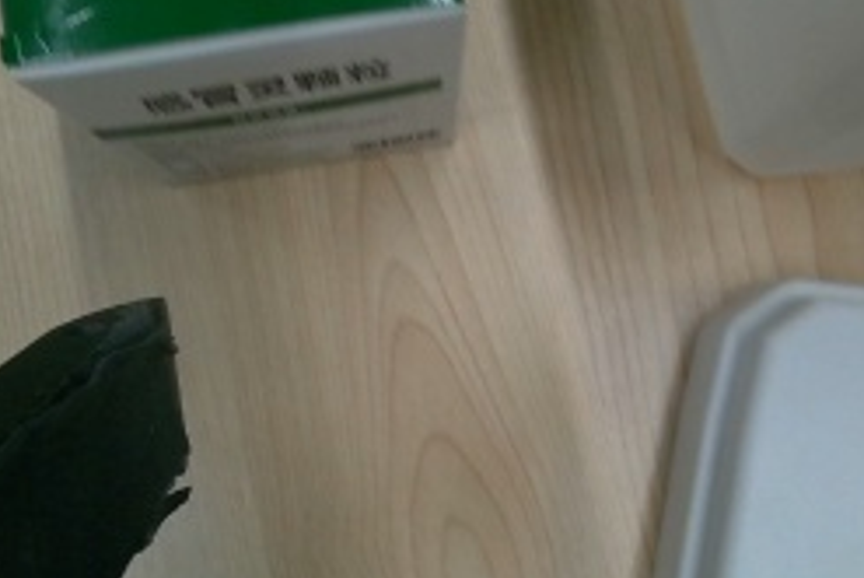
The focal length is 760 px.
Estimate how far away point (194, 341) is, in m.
0.191
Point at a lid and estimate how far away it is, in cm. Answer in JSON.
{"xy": [820, 506], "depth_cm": 17.0}
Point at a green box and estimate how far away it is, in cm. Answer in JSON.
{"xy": [222, 1], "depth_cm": 12.5}
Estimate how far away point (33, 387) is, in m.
0.068
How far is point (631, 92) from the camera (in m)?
0.207
